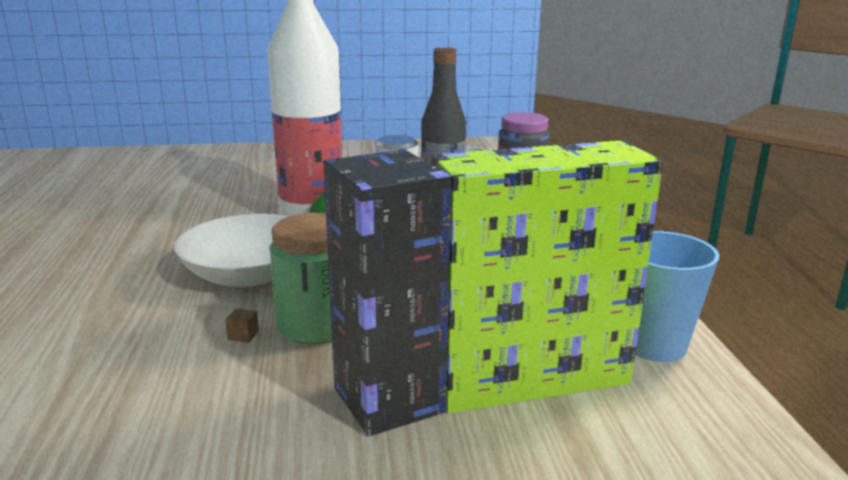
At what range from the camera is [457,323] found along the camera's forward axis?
0.579 metres

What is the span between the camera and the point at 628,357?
640 mm

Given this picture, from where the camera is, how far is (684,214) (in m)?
2.732

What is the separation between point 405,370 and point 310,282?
0.495 ft

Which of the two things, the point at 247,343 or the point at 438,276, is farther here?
the point at 247,343

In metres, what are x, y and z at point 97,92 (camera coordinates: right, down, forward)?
(-0.578, -0.261, 1.294)

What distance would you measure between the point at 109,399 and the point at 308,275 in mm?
199

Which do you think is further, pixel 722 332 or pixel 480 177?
pixel 722 332

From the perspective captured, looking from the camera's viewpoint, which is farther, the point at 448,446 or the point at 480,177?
the point at 448,446

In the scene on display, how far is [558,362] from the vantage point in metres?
0.622

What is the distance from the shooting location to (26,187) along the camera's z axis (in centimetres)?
112.4

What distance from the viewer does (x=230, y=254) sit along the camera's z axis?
0.886 m

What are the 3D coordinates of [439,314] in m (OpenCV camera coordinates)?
(0.012, 0.058, 0.571)

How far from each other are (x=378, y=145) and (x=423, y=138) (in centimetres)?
9.7

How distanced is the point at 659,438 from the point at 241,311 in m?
0.404

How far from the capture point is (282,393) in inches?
25.08

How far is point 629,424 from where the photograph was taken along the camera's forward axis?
601mm

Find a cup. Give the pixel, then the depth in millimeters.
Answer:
[673,294], 649 millimeters
